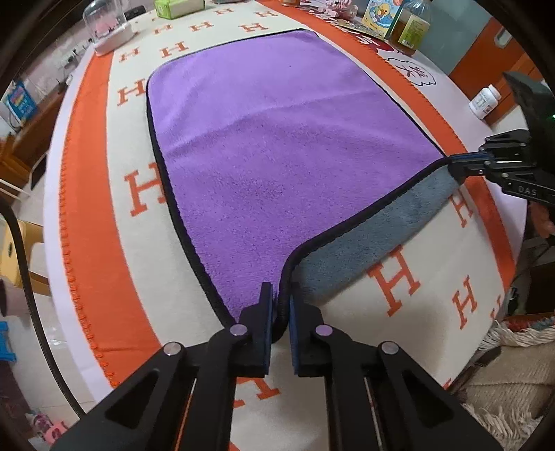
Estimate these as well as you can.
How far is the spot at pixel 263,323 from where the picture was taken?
8.6 cm.
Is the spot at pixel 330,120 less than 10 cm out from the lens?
No.
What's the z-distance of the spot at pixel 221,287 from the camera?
14.0 cm.
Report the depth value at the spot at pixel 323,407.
12.6 cm.
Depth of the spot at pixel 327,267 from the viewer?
14.4 cm.
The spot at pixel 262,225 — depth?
15.4 cm.
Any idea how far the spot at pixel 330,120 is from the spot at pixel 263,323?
19.1 cm.
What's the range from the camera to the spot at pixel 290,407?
12.5 cm.
